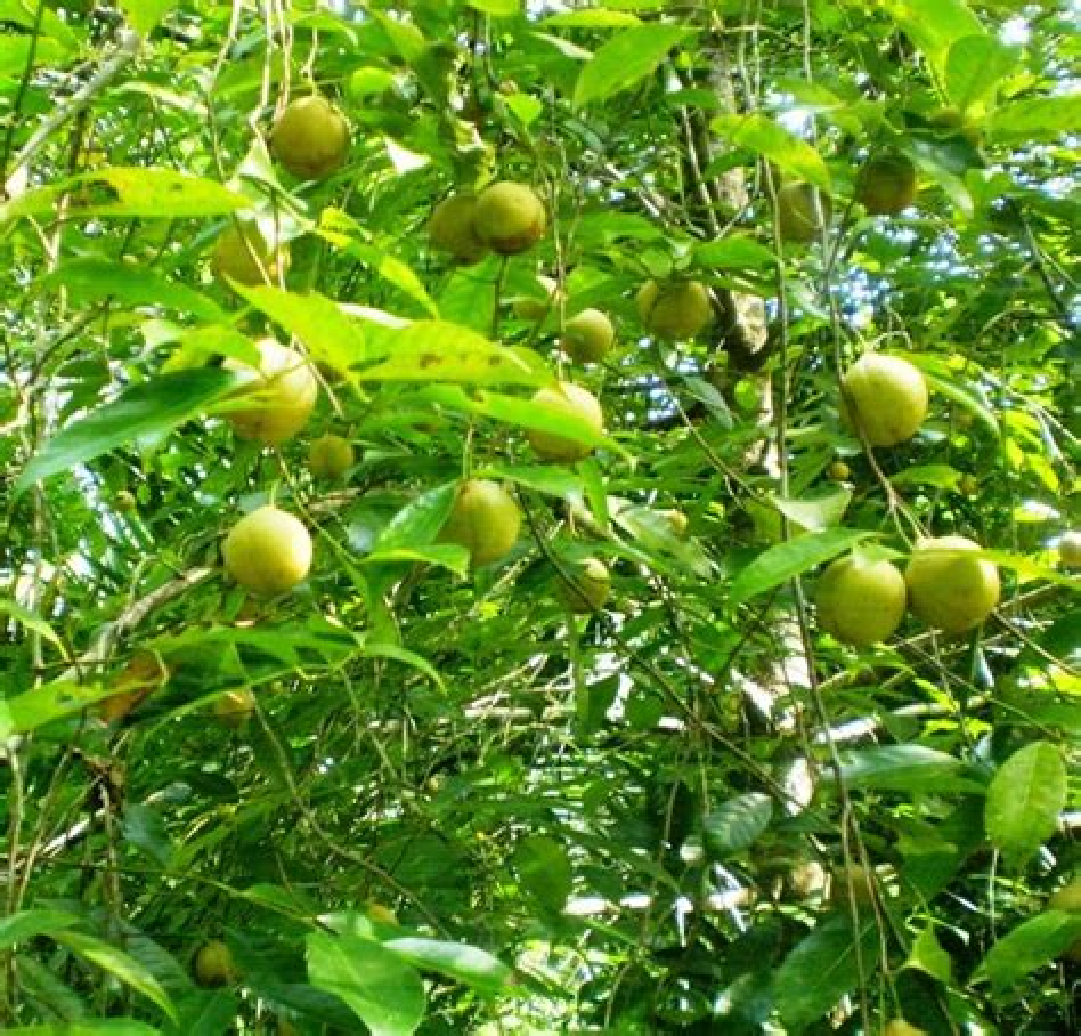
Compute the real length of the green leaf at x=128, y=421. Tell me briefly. Probably 0.14 meters.
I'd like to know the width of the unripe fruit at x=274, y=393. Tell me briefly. Roughly 0.06 meters.
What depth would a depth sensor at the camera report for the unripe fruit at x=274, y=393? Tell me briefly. The unripe fruit at x=274, y=393 sits about 1.42 meters away.
